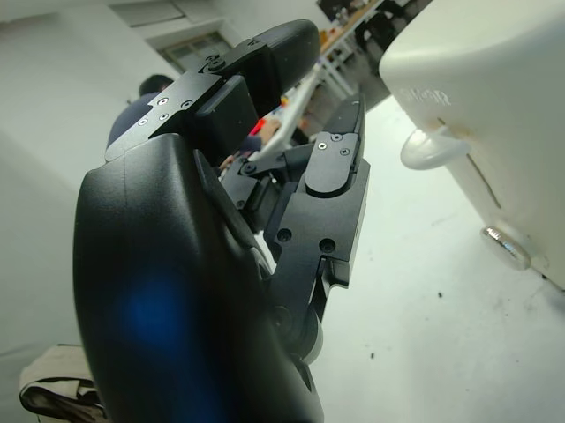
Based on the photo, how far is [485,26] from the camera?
94 millimetres

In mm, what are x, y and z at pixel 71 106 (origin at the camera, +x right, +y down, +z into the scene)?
(-1703, -823, 2173)

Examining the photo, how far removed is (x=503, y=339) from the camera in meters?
0.19

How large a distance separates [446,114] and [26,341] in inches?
87.21

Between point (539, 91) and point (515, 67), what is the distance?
0.040 feet

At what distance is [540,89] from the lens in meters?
0.09

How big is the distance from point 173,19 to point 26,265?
337.1cm

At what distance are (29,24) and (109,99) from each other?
96.0 centimetres

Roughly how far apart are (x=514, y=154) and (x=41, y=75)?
3.07 metres

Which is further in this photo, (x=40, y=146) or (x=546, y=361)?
(x=40, y=146)

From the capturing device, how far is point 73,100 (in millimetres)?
2196

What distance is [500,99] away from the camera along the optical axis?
3.87 inches

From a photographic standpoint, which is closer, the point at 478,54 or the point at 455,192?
the point at 478,54

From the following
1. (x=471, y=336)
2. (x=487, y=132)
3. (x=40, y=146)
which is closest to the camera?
(x=487, y=132)

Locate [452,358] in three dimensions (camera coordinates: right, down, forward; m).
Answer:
(0.141, 0.123, 0.207)

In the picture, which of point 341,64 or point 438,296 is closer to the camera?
point 438,296

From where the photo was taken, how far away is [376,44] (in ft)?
10.27

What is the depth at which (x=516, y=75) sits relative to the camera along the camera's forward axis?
0.284 ft

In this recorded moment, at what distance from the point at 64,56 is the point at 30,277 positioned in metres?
1.94

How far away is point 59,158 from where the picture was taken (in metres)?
1.96

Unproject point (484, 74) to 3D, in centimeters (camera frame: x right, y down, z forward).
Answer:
(7.6, -4.8, 9.4)

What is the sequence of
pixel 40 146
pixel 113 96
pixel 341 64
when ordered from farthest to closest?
pixel 341 64
pixel 113 96
pixel 40 146

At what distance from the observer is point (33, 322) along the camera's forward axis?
1529 millimetres
